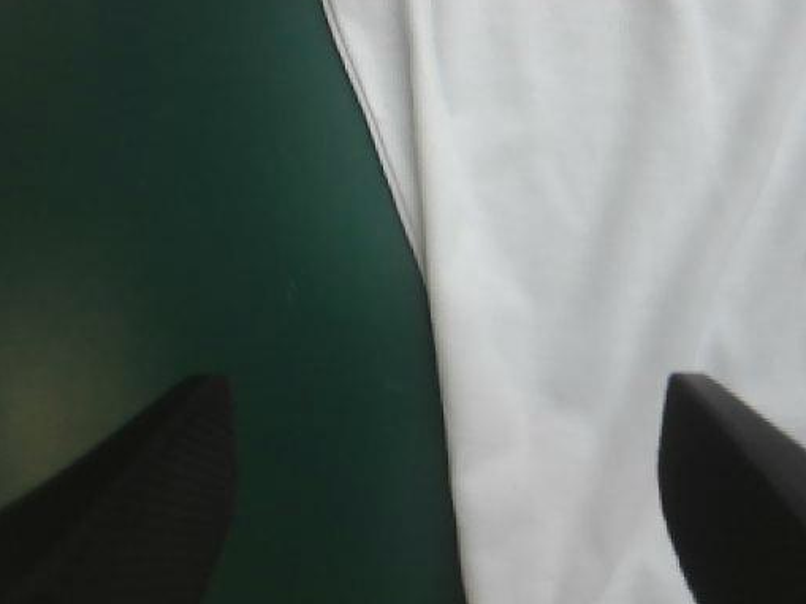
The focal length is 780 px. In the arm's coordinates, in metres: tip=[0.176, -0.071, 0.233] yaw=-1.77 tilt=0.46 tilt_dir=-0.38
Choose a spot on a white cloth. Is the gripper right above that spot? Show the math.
White cloth: pixel (662, 107)
Where the gripper would land: (412, 353)
Offset right in the picture ≈ 0.095 m
Offset up in the picture ≈ 0.089 m
Picture right, in the arm's axes = (cos(yaw), sin(yaw)) = (cos(-1.77), sin(-1.77)) = (-0.198, -0.980)
Picture up, in the arm's axes = (-sin(yaw), cos(yaw)) = (0.980, -0.198)
Move = offset right × picture right + offset up × picture up = 0.095 × (-0.198, -0.980) + 0.089 × (0.980, -0.198) = (0.068, -0.111) m
Target = tip + move = (0.176, -0.071) + (0.068, -0.111) = (0.244, -0.182) m
Distance to move = √(0.068² + (-0.111)²) = 0.130 m
Lined up (within 0.02 m)? 0.130 ≥ 0.02, so no
